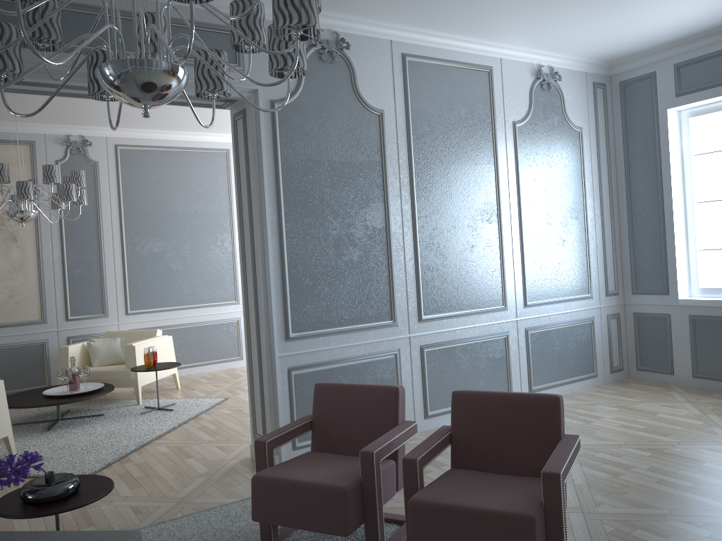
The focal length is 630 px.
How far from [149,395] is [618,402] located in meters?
4.22

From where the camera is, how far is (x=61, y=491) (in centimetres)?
229

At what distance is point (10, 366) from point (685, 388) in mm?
6137

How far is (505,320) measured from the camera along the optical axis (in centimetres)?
471

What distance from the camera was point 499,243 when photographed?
4700mm

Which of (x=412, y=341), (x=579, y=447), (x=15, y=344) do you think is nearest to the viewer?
(x=579, y=447)

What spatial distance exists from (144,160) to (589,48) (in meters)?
4.64

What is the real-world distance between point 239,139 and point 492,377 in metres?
2.49

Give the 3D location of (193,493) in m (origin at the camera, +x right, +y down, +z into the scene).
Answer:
(-0.90, 1.26, 3.37)

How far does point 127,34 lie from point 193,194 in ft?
13.0

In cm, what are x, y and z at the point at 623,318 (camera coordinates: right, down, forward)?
(230, 52, 549)

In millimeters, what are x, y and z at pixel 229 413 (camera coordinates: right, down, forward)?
(-1074, 1261, 5105)

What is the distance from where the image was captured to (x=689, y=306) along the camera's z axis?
5001 millimetres

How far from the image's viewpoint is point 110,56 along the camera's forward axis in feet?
5.33

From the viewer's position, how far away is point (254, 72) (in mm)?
3671

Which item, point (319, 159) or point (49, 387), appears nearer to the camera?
point (319, 159)

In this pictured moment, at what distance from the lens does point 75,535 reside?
203 centimetres

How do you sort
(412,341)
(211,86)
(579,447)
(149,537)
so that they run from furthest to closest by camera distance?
(412,341) > (149,537) > (579,447) > (211,86)

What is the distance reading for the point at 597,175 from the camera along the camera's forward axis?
535 cm

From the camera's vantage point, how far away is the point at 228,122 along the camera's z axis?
22.1ft

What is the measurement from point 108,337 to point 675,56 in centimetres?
575

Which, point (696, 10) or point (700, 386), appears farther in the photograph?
point (700, 386)

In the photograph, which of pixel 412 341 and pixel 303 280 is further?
pixel 412 341
